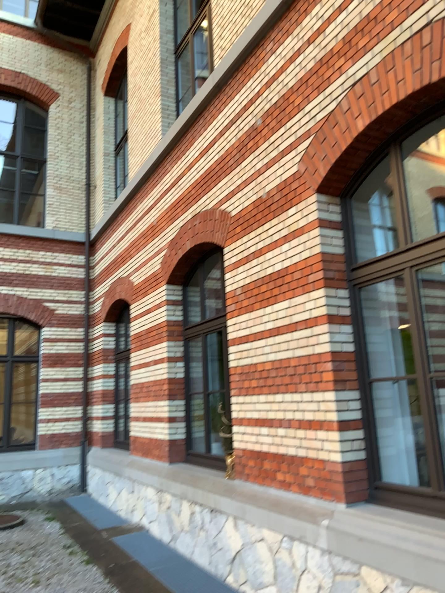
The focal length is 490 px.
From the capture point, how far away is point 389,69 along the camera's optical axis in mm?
3295

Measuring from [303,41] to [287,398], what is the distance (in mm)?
3024

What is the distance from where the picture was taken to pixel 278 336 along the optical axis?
4.20 meters

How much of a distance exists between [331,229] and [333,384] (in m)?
1.21

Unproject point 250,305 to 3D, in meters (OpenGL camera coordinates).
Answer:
(0.27, -0.15, -4.64)

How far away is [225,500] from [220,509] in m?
0.14

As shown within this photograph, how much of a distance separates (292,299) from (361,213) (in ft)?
3.12

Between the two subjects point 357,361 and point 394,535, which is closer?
point 394,535

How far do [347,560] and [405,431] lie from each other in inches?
44.1

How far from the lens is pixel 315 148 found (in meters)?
4.01

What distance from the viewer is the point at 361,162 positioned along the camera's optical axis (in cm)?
381

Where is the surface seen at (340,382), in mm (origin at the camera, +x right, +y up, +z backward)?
(884, -683, -3635)

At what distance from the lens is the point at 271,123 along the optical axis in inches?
181

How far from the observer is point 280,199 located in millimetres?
4406

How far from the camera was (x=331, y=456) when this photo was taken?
355 cm

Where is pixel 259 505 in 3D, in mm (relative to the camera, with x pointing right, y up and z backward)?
(318, -1800, -4105)

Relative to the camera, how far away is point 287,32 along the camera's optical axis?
4.45m

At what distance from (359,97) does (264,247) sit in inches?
60.0

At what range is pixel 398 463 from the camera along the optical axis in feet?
12.8

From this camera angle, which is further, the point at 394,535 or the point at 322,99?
the point at 322,99
